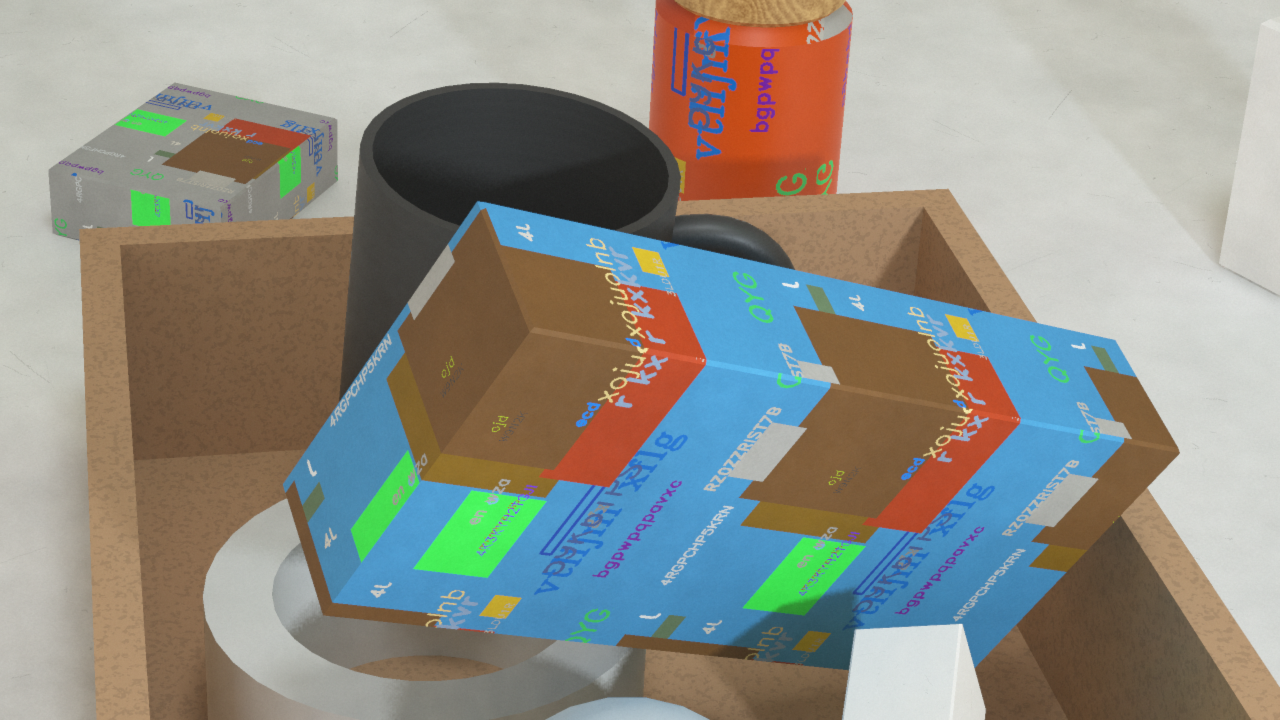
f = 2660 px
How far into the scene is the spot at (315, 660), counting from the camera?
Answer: About 62.9 cm
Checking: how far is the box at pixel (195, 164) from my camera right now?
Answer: About 91.4 cm
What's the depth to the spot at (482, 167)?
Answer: About 69.4 cm
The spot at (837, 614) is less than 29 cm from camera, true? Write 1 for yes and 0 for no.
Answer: 0
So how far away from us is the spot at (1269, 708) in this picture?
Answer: About 59.0 cm
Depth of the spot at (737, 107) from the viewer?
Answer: About 87.9 cm
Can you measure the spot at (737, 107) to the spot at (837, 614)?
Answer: About 30.0 cm
